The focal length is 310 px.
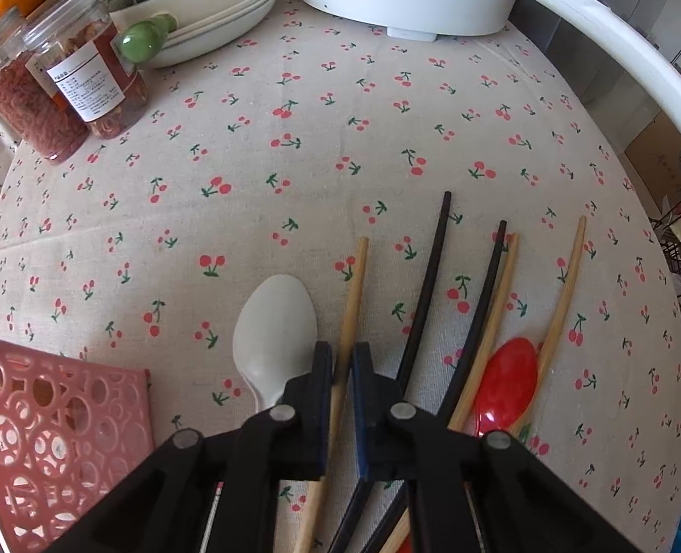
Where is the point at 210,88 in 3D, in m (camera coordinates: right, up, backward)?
(-0.095, 0.136, -0.181)

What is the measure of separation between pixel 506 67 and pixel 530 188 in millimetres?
133

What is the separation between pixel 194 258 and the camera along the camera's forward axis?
14.3 cm

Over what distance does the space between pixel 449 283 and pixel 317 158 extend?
0.311ft

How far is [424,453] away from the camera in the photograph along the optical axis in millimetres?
61

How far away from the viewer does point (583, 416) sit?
115mm

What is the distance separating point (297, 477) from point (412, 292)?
95 millimetres

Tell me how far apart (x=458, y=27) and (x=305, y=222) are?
0.21 metres

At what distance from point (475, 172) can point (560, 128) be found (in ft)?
0.35

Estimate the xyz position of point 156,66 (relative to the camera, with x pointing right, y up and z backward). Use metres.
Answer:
(-0.151, 0.171, -0.177)

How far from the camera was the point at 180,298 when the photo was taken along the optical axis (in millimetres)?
137

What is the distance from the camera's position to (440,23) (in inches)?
6.92

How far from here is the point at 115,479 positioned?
0.257 ft

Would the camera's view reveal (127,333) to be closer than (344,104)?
Yes

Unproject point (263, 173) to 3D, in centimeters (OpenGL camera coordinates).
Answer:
(-4.2, 5.6, -15.8)

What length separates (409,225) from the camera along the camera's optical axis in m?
0.15

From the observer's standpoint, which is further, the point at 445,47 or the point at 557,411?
the point at 445,47

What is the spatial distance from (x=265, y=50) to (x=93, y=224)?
0.18 m

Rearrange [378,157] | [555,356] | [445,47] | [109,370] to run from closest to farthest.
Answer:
[109,370], [555,356], [378,157], [445,47]

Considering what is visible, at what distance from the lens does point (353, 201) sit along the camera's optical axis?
0.15 meters

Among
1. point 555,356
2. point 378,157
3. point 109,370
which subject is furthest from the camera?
point 378,157

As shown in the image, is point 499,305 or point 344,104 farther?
point 344,104

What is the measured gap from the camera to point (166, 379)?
125 mm
